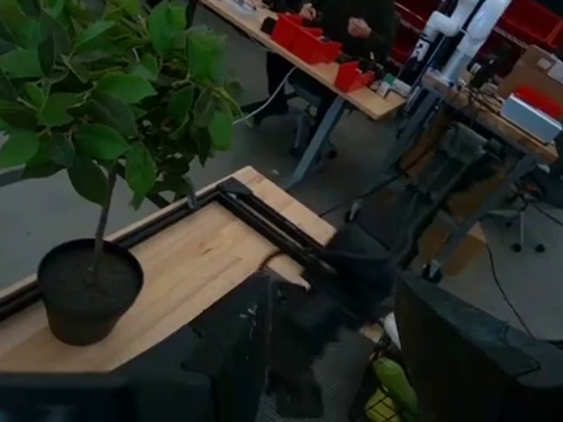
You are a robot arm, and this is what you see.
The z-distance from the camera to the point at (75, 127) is 316 millimeters.
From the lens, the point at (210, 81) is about 379 millimeters away.
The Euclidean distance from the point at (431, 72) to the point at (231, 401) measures 2724 millimeters.
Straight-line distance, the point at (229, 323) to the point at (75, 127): 291 millimeters.
